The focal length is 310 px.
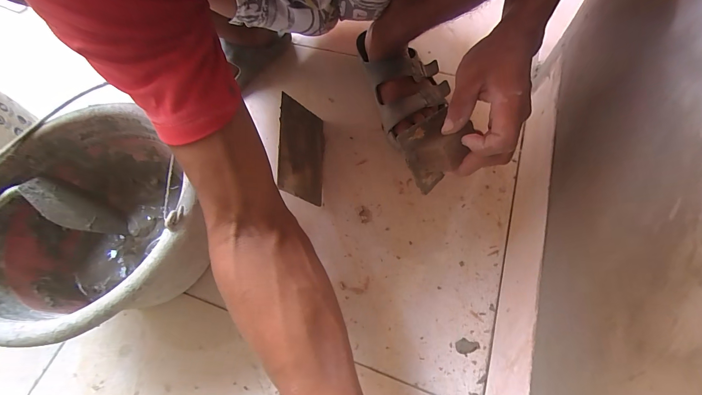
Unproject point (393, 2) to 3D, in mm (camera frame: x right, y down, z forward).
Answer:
(56, -255, 407)

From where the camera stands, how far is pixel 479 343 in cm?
37.0

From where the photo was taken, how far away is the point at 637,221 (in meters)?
0.198

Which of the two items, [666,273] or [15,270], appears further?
[15,270]

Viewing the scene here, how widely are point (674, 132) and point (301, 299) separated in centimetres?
27.9

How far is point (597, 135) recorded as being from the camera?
280 millimetres

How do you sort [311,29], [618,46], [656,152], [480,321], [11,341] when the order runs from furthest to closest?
[311,29]
[480,321]
[618,46]
[11,341]
[656,152]

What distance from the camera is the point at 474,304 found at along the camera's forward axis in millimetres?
390

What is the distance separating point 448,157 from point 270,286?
196mm

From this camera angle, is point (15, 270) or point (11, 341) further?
point (15, 270)

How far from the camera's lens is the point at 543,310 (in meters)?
0.283

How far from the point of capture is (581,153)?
301mm

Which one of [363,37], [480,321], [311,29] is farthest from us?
[363,37]

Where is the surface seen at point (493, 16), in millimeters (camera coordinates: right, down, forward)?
(289, -367, 633)

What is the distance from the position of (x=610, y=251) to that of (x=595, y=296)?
32 mm

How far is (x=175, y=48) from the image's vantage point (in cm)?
20.3

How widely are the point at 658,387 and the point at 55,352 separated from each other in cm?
57.9

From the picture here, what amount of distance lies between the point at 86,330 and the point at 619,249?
410 millimetres

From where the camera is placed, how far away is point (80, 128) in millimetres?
362

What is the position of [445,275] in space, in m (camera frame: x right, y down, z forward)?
(0.123, 0.102, 0.406)

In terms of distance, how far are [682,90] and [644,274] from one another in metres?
0.119

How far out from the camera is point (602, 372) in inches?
7.40

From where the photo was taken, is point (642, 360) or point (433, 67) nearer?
point (642, 360)
